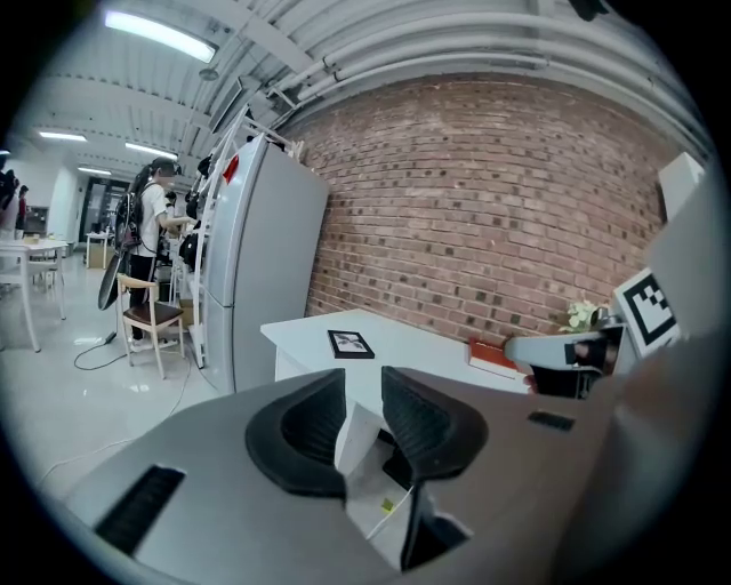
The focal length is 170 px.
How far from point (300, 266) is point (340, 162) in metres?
0.814

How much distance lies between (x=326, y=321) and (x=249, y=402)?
0.612 metres

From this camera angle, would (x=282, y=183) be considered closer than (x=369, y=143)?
Yes

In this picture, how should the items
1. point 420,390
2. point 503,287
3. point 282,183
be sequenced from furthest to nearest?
point 282,183 → point 503,287 → point 420,390

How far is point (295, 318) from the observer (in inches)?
42.25

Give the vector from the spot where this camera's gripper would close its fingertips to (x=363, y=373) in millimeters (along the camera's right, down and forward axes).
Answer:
(-7, 145, 271)

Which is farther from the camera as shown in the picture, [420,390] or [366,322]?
[366,322]

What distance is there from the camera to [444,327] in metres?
0.763

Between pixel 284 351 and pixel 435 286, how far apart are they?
690mm

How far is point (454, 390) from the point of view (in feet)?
0.233

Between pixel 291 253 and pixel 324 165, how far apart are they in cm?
80.2

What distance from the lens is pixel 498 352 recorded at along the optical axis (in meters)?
0.554

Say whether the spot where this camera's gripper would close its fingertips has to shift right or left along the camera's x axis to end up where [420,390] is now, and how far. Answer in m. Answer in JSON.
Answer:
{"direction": "right", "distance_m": 0.021}

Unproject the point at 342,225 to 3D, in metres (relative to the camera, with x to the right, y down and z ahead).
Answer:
(-0.138, -0.407, 1.071)

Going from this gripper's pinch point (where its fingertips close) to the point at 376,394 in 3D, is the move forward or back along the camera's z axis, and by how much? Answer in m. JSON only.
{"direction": "forward", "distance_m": 0.205}

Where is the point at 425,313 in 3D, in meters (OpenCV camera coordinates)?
(0.303, 0.123, 0.812)

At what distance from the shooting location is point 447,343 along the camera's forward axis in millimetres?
684

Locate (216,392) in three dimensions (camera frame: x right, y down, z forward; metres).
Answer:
(-0.998, 0.707, 0.852)

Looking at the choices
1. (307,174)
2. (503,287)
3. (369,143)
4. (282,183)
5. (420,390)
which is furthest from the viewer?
(369,143)

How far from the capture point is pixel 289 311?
40.30 inches

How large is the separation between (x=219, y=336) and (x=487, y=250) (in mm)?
1351

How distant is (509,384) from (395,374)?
56.6 centimetres

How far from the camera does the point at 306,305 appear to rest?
1.223m

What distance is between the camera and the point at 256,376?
0.883 m

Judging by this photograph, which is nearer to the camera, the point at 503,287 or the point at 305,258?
the point at 503,287

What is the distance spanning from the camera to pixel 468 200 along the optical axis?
697 mm

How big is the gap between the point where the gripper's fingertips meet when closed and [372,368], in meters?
0.331
